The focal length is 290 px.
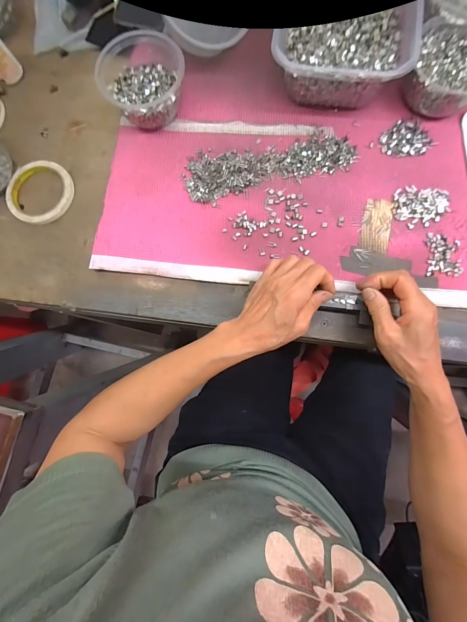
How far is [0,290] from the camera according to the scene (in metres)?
0.416

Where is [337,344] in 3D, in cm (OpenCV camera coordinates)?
(14.0, 4.5, 38.8)

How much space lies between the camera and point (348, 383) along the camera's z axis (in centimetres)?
53.4

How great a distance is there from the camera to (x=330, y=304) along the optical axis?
14.07 inches

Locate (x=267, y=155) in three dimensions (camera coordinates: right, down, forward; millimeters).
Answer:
(48, -221, 410)

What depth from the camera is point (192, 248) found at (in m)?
0.398

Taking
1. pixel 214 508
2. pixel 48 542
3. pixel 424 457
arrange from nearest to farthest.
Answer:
pixel 48 542, pixel 214 508, pixel 424 457

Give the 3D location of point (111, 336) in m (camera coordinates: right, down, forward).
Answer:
(-0.445, 0.092, 1.054)

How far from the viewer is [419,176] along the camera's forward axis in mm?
393

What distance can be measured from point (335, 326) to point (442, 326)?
13.3cm

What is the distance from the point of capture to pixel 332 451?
1.590ft

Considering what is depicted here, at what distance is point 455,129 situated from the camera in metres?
0.401

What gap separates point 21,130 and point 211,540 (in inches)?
24.16

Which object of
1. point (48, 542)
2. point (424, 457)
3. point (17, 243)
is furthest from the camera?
point (17, 243)

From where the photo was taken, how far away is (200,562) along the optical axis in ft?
0.725

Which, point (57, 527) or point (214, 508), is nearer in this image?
point (57, 527)

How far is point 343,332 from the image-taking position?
1.253 feet

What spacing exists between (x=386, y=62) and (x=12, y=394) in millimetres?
1323

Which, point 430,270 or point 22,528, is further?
point 430,270

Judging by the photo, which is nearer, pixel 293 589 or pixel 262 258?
pixel 293 589

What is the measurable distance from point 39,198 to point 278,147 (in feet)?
1.194

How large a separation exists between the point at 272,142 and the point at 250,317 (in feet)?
0.879

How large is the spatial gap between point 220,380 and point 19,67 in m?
0.633
